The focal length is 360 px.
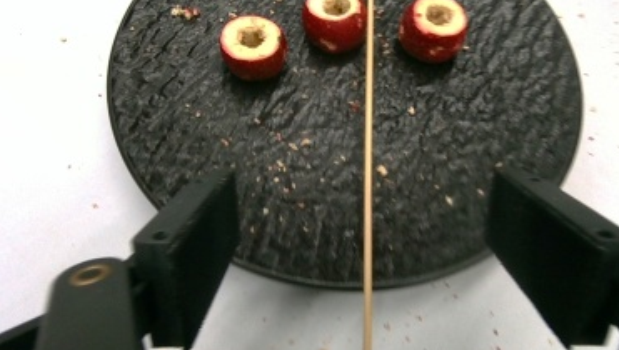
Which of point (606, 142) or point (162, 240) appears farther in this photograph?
point (606, 142)

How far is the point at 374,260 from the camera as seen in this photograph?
12.9 cm

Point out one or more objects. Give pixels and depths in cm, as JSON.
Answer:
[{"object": "plate", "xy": [181, 152], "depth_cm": 14.8}, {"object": "skewer", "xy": [369, 177], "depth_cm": 15.0}]

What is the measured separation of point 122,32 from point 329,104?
0.10m

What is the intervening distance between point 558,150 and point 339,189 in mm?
92

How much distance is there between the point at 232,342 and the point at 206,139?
81 millimetres

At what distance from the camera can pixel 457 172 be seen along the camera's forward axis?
0.489 feet

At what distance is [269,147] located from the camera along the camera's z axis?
0.512 feet

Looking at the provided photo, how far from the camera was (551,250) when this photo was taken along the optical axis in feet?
0.24

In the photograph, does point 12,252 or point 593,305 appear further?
point 12,252

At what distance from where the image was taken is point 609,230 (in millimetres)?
65

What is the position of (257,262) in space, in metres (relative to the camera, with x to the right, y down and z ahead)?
(-0.018, 0.030, 0.127)

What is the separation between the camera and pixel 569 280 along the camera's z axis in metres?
0.07

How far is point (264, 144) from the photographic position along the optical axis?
0.16 meters

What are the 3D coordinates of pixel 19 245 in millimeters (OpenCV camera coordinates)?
(-118, 29, 153)

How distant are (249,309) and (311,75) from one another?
0.11 metres

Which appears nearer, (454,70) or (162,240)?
(162,240)

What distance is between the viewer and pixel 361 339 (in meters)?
0.14
